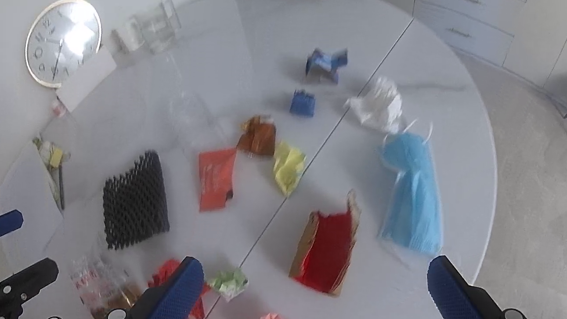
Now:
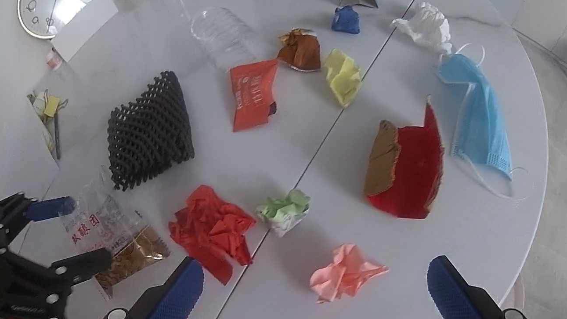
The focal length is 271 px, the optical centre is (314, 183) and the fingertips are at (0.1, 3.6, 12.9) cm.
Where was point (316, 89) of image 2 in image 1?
[267, 176]
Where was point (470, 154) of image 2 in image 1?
[396, 237]
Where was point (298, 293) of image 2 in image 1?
out of view
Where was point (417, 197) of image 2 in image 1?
[326, 282]
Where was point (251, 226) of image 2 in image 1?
[207, 291]
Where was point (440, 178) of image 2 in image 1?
[347, 268]
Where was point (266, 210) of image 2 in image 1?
[215, 282]
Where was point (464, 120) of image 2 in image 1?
[394, 204]
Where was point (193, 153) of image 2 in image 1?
[168, 226]
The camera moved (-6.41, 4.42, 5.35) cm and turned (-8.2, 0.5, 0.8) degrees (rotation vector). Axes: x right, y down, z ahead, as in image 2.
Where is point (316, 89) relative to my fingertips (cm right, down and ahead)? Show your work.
Match in image 1: (267, 176)
Lens distortion: small
Without the rotation = (267, 176) rotated by (8.2, -0.5, -0.8) degrees = (264, 137)
Disparity in x = 264 - 316 = -52 px
Pixels from centre = 264 - 314 = -50 px
Depth = (focal length * move right - pixels from centre * move ahead) / disparity = (271 * (-6.41) - (-50) * 5.35) / (-52) = (-1737.11 - (-267.5)) / (-52) = -1469.61 / (-52) = 28.3 cm
Right of the camera: about 0.1 cm
Down from the camera: about -10.2 cm
From the fingertips = (right, down, depth) - fingertips = (0.1, -10.2, 28.3) - (0.1, 3.6, 12.9) = (0.0, -13.8, 15.4) cm
Between the fingers? no
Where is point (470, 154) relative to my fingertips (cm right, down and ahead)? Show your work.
Match in image 1: (396, 237)
Lens distortion: too large to triangulate
Estimated depth: about 22.8 cm
Right of the camera: about 14.9 cm
Down from the camera: about -2.8 cm
From the fingertips = (right, down, depth) - fingertips = (14.9, -2.8, 22.8) - (0.1, 3.6, 12.9) = (14.8, -6.4, 9.9) cm
Between the fingers? no
